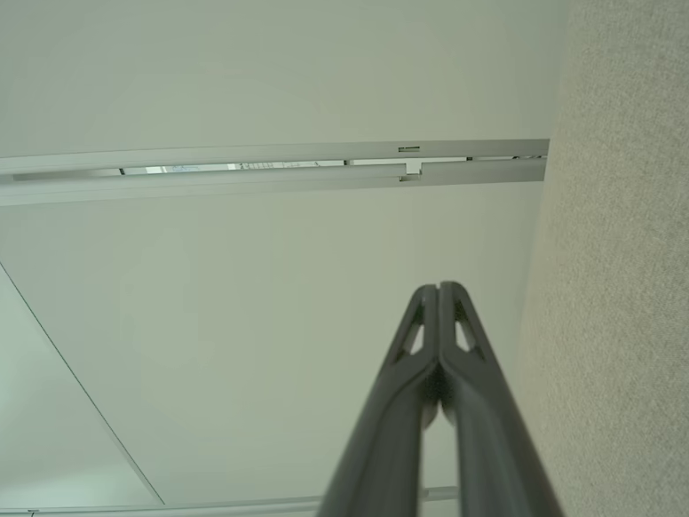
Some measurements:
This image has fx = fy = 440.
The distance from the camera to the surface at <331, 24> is 61.8 centimeters.
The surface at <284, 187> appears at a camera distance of 74.7 centimeters.
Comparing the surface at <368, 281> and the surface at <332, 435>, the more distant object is the surface at <332, 435>.
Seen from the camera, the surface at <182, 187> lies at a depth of 75.2 centimeters.
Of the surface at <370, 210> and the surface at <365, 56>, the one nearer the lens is the surface at <365, 56>.
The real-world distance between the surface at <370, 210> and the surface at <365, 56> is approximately 24.4 centimeters.
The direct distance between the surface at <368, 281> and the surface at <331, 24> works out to 43.5 centimeters.
